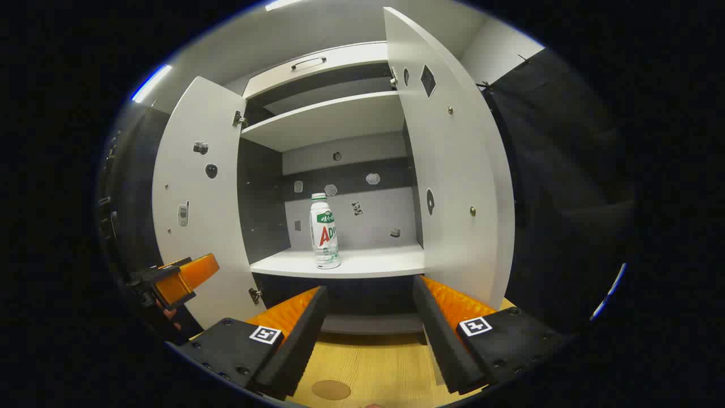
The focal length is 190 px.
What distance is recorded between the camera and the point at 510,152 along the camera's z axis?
727 millimetres

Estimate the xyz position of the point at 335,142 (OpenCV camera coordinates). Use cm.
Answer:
(-11.8, -30.9, 70.1)

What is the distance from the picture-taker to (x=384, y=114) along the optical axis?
0.454 m

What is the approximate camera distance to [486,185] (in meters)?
0.109

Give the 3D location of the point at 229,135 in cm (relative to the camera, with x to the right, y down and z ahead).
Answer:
(-37.4, -23.0, 36.5)

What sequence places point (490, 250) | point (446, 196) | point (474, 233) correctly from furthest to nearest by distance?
1. point (446, 196)
2. point (474, 233)
3. point (490, 250)

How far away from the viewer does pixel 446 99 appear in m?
0.134

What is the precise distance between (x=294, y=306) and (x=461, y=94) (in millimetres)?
225

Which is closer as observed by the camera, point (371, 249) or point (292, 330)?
point (292, 330)

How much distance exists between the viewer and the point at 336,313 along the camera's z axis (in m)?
0.475

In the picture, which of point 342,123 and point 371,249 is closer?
point 342,123

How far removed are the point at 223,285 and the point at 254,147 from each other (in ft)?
1.591

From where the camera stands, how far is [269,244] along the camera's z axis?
0.572m

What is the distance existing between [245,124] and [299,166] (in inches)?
12.69

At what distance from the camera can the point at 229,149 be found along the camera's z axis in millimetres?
376

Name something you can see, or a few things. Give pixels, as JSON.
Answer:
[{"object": "wooden bench", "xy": [374, 362]}, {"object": "coaster", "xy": [331, 389]}]

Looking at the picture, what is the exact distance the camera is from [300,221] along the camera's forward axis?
720mm

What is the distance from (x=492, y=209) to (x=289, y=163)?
0.760m
